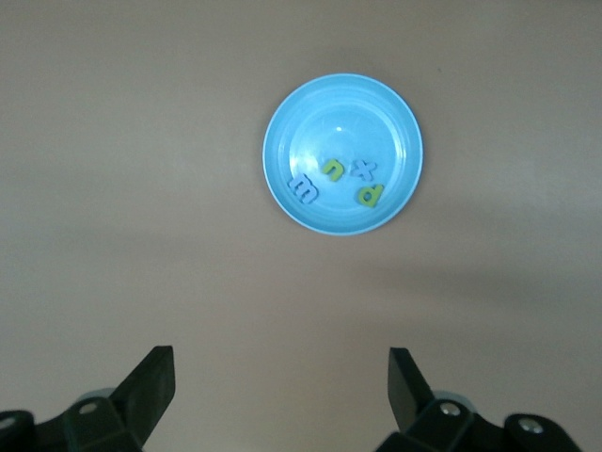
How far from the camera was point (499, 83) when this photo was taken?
0.45m

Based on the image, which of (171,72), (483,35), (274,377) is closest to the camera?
(483,35)

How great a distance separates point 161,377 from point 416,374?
0.09 m

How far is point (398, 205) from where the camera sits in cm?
45.7

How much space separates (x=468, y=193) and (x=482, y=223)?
0.04m

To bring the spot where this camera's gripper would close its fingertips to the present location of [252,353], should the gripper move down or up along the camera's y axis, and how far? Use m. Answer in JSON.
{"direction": "down", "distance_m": 0.119}

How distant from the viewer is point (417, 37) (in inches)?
17.74

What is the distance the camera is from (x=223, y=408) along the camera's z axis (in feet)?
1.81

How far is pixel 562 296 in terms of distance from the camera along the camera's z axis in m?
0.47

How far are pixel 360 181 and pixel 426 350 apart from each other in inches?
9.84

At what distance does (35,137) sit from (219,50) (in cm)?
30.4

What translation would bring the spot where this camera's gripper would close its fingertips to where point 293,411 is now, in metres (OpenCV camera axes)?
(-0.005, 0.207, 0.373)

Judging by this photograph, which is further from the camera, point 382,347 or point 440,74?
point 382,347

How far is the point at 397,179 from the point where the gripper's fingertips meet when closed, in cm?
35.4

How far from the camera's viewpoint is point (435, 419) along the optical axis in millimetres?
100

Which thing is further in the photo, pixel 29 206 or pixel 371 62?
pixel 29 206

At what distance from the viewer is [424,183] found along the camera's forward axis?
47.3cm

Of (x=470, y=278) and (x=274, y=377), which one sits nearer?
(x=470, y=278)

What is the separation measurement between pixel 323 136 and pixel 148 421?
1.330ft

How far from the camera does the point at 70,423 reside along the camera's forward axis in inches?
3.85

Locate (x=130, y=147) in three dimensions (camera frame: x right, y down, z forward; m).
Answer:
(-0.246, -0.117, 0.514)

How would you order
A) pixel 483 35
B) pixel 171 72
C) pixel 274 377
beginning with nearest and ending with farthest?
pixel 483 35, pixel 171 72, pixel 274 377

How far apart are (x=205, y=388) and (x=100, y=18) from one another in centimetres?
54.9

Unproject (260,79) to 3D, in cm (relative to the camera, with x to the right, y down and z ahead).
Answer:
(-5.8, -19.9, 48.1)

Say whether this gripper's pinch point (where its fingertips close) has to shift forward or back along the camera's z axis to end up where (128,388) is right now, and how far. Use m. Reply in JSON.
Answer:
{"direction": "back", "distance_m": 0.048}

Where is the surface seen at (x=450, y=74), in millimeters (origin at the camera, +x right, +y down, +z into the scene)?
(182, -193, 452)

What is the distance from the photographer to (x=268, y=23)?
0.47 metres
